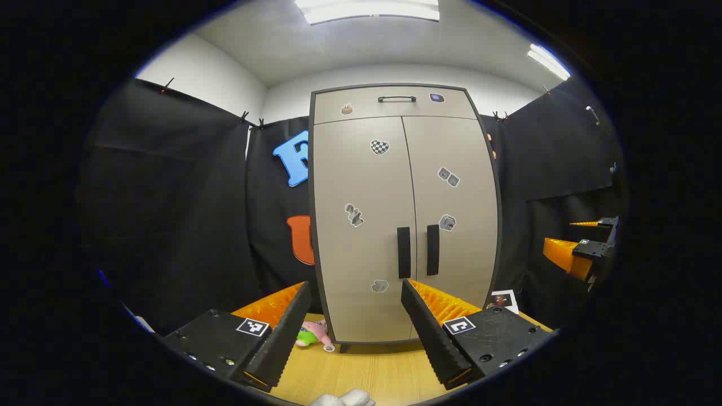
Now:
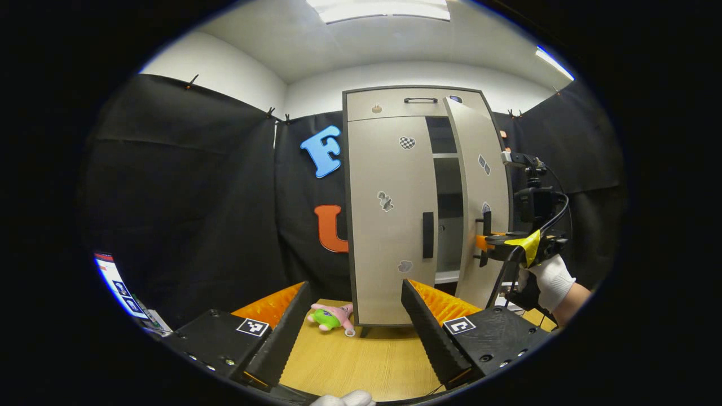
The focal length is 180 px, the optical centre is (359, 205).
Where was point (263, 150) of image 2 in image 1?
[235, 157]
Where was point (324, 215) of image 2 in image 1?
[297, 226]
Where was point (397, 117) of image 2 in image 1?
[369, 118]
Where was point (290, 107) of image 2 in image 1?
[266, 112]
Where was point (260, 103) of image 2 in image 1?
[235, 107]
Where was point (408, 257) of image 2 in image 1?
[383, 276]
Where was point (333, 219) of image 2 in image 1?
[307, 230]
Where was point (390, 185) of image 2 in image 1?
[359, 195]
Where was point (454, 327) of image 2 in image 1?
on the gripper
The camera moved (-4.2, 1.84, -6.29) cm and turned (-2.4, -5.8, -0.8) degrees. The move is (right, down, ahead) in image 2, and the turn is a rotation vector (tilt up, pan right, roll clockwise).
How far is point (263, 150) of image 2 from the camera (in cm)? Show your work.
Same point in image 1: (235, 157)
Lens distortion: too large to triangulate
Estimated depth ≈ 94.5 cm
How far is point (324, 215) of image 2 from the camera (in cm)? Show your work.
Same point in image 1: (297, 226)
Lens distortion: small
Corrected for the turn = (297, 226) rotated by (2.4, 5.8, 0.8) degrees = (317, 217)
Parallax in x = 317 - 324 = -7 px, too small to triangulate
Estimated depth ≈ 110.1 cm
